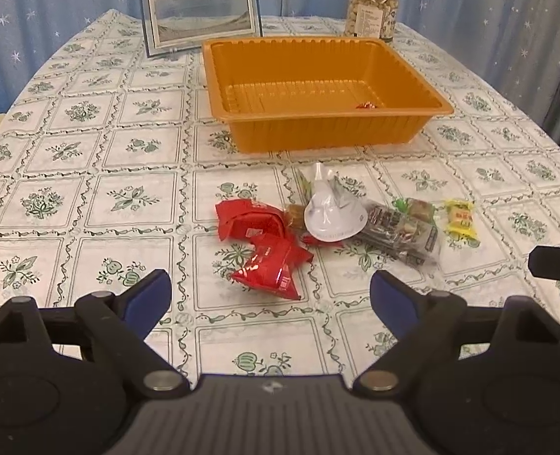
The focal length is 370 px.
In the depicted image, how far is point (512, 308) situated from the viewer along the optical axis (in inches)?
3.19

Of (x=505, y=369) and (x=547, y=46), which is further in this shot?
(x=547, y=46)

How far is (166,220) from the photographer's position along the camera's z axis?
31.3 centimetres

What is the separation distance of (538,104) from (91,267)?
1523 mm

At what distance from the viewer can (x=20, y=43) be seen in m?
0.69

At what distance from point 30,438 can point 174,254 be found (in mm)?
252

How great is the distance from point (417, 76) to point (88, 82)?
0.47 metres

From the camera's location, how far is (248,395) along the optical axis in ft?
0.20

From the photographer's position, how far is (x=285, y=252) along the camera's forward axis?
10.34 inches

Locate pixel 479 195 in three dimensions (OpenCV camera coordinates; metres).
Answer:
(0.222, -0.031, 0.366)

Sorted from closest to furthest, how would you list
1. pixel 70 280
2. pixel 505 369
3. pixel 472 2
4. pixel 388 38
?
1. pixel 505 369
2. pixel 70 280
3. pixel 388 38
4. pixel 472 2

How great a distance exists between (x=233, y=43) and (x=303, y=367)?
0.41 meters

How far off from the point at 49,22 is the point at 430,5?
3.476 ft

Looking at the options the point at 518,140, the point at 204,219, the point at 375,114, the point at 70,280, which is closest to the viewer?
the point at 70,280

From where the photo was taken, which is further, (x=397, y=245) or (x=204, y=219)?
(x=204, y=219)

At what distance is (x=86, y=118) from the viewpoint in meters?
0.41

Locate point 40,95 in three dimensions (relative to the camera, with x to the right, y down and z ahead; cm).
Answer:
(-36.0, -18.9, 44.2)

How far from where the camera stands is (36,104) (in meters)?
0.42

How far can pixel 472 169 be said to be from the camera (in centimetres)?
39.8

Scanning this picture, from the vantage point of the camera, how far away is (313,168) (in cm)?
37.6

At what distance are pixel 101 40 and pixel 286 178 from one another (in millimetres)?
526

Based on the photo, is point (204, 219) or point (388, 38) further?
point (388, 38)

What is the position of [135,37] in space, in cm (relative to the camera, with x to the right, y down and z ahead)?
(-28.3, -36.3, 60.9)
